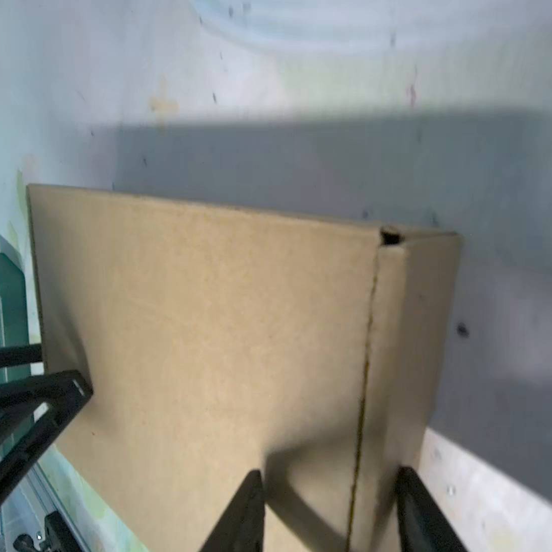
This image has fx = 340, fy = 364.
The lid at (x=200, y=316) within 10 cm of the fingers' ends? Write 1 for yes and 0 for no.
1
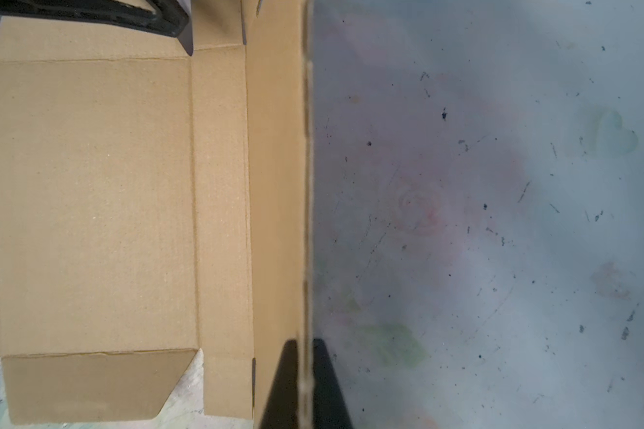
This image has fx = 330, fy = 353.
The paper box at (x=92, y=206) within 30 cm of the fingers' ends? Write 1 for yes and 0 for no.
1
